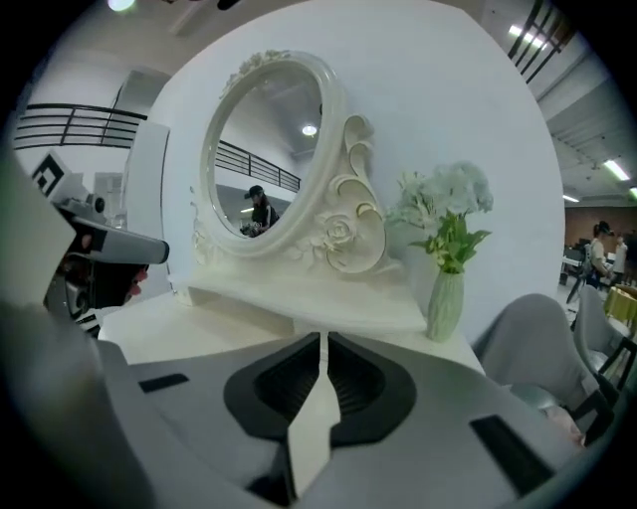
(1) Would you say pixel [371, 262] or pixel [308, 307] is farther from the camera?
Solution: pixel [371, 262]
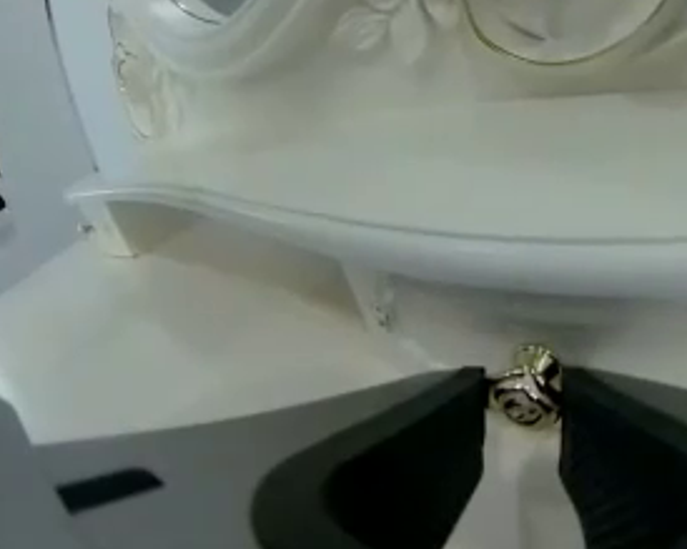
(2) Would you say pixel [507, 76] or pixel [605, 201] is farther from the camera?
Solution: pixel [507, 76]
